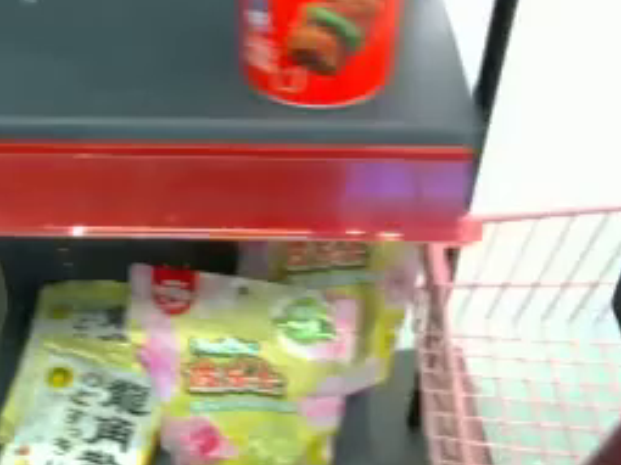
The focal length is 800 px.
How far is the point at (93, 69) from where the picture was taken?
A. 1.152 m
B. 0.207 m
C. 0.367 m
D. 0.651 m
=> C
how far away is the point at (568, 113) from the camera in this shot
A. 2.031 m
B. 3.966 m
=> A
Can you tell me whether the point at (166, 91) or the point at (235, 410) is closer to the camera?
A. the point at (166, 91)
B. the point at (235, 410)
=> A
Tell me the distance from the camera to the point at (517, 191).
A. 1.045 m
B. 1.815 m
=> B
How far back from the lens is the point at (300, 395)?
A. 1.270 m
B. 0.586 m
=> B
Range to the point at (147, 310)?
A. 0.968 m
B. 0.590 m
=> B
